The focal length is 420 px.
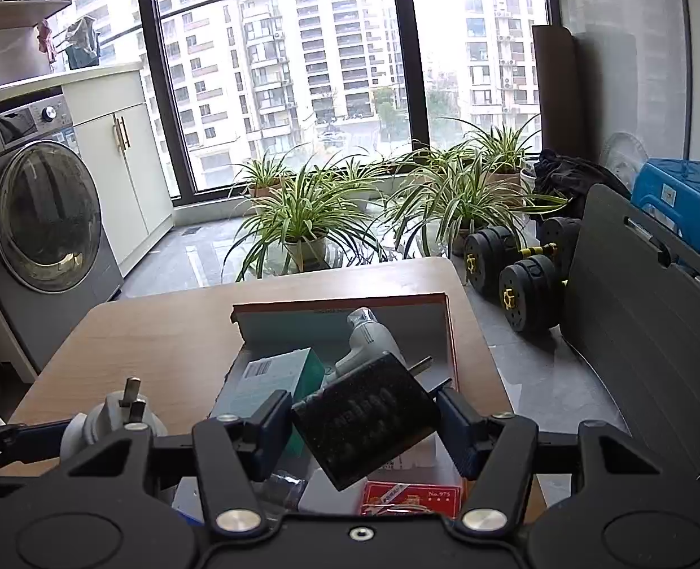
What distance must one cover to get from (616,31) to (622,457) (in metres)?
1.653

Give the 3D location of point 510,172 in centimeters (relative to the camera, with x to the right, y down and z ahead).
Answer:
(62.5, -44.4, 152.6)

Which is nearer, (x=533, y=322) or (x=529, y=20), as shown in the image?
(x=533, y=322)

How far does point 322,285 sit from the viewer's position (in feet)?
1.803

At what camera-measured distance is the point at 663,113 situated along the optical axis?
3.148 feet

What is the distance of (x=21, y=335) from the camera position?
95.6 centimetres

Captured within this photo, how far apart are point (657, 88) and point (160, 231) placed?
212.8cm

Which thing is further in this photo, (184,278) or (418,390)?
(184,278)

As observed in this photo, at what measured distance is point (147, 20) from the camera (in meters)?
1.595

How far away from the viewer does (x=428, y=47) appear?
1.662m

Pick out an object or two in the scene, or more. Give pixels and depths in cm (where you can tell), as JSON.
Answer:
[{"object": "socket", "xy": [117, 416]}, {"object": "washing machine", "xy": [38, 218], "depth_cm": 102.8}, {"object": "red card pack", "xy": [410, 495], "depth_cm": 22.2}, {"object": "grey slatted board", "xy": [659, 331], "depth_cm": 56.8}, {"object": "black speckled block", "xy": [365, 419], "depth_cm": 12.5}, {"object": "barcode", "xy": [258, 369], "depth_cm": 36.3}]

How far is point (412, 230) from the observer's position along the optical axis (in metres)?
1.236

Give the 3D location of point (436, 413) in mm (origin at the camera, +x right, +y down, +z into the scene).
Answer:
(27, 40, 125)

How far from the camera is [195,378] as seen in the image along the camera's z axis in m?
0.422

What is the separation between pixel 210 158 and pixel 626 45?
1.913 meters

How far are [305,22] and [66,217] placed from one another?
4.271 ft

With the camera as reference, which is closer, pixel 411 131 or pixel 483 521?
pixel 483 521

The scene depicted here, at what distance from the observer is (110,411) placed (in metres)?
0.147
